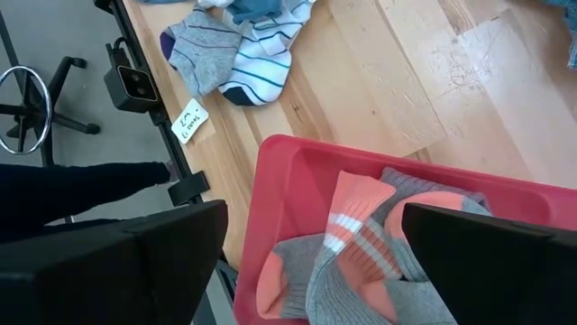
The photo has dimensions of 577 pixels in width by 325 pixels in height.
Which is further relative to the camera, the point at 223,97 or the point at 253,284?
the point at 223,97

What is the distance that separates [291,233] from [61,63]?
184.2cm

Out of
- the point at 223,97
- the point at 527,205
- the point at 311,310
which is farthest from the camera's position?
the point at 223,97

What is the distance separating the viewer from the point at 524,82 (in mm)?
247

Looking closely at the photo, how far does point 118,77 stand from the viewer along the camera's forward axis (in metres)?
0.331

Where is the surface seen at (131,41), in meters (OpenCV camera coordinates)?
(-0.212, -0.165, 0.391)

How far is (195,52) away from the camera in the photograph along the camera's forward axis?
0.325 metres

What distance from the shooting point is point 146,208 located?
4.647ft

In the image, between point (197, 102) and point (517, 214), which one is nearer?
point (517, 214)

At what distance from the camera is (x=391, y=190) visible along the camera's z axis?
0.780ft

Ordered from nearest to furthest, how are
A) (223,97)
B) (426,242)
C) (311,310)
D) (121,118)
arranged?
(426,242) → (311,310) → (223,97) → (121,118)

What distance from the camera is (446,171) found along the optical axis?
26.9 cm

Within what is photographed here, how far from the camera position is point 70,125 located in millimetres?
1554

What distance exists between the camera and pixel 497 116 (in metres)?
0.254

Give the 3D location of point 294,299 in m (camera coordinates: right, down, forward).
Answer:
(0.006, 0.138, 0.298)

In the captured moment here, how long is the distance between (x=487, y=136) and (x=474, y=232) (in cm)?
22.5

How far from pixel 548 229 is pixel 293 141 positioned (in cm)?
25.3

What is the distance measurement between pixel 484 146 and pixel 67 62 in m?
1.949

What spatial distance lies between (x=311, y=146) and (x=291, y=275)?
0.457 feet

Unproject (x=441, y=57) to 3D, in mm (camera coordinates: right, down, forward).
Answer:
(141, -98, 268)

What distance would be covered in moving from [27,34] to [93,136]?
2.679 ft

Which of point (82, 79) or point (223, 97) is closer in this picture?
point (223, 97)

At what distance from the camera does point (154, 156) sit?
1445 millimetres
